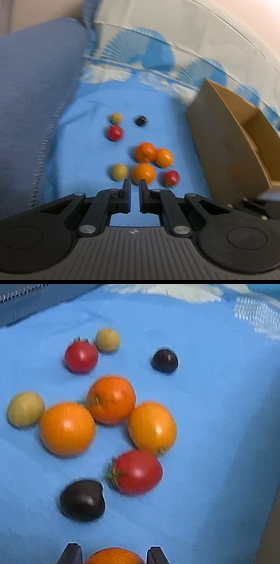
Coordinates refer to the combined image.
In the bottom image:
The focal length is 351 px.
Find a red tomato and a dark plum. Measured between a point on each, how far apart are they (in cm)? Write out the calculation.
Red tomato: at (136, 472), depth: about 22.4 cm
Dark plum: at (82, 500), depth: about 20.6 cm
Difference across the image: about 3.7 cm
Depth difference = 22.4 - 20.6 = 1.8 cm
Total distance = sqrt(difference across the image^2 + depth difference^2) = sqrt(3.7^2 + 1.8^2) = 4.1 cm
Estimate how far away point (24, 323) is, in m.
0.375
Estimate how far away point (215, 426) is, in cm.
30.0
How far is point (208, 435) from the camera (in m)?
0.291
